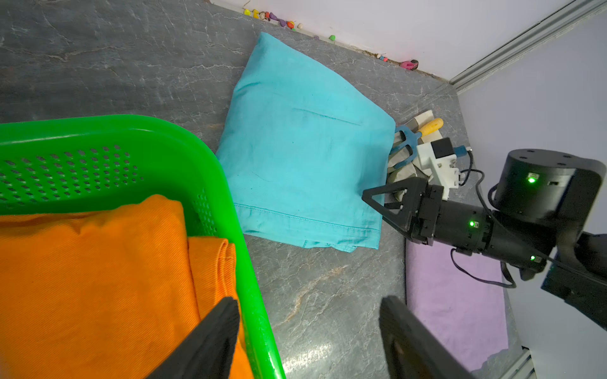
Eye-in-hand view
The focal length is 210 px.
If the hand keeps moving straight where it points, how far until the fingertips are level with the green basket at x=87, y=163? 10.0 centimetres.
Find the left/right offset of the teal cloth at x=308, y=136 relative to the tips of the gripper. Right 0.5 centimetres.
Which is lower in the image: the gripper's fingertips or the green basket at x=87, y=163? The gripper's fingertips.
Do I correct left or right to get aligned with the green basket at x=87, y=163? Left.
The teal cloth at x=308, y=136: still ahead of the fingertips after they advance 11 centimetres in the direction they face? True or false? True.
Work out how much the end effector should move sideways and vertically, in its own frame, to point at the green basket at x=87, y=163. Left 17.7 centimetres / up 2.6 centimetres.
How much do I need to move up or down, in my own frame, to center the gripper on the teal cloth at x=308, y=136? Up 0.7 centimetres.
